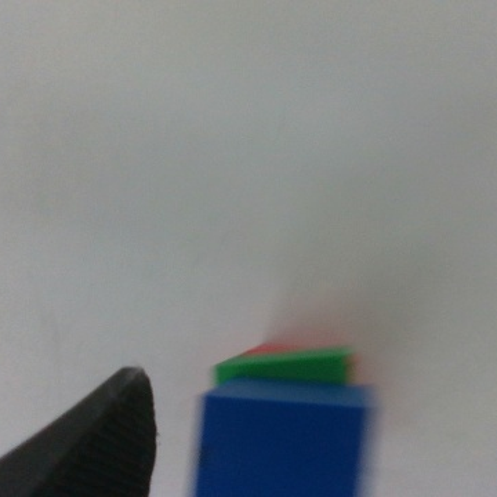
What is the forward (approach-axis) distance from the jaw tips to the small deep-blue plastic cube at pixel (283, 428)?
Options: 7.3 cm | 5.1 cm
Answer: 7.3 cm
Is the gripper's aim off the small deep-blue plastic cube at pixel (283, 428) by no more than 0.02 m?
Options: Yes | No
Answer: No
